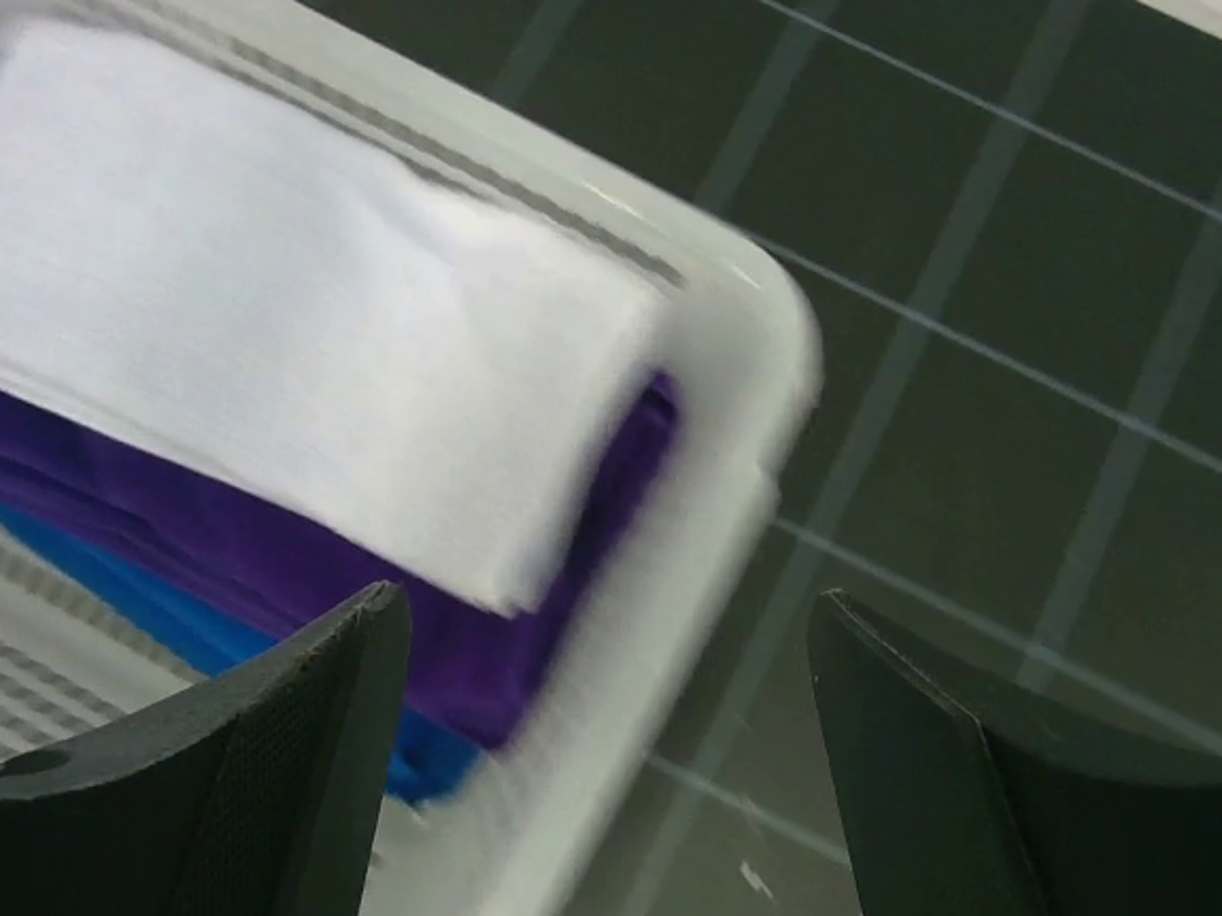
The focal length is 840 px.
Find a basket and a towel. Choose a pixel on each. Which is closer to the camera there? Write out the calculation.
Basket: at (477, 872), depth ≈ 24.6 cm
Towel: at (192, 270), depth ≈ 28.0 cm
Comparison: 24.6 < 28.0
Closer: basket
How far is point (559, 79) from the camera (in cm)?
37.3
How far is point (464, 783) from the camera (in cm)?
29.7
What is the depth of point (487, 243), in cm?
26.6
